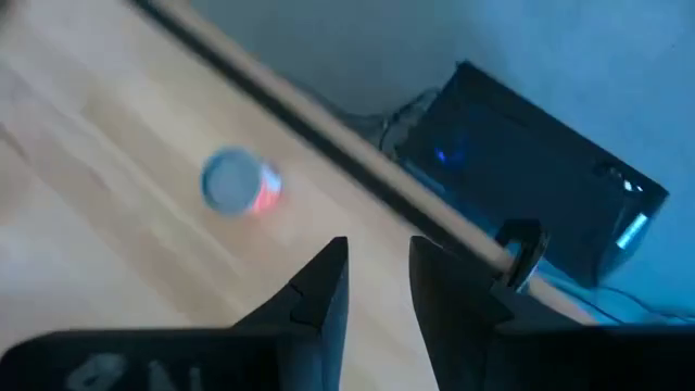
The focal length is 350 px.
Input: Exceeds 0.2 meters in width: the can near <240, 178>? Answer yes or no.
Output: no
